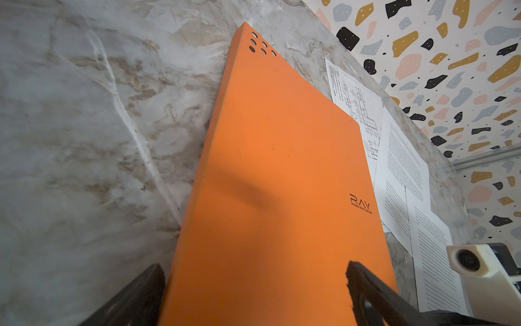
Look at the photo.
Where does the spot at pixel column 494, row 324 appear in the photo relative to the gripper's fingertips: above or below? Below.
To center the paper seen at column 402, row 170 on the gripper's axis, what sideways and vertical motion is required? Right 0.327 metres and down 0.091 metres.
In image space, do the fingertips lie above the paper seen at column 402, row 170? No.
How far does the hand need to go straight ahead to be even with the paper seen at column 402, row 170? 0.294 metres.
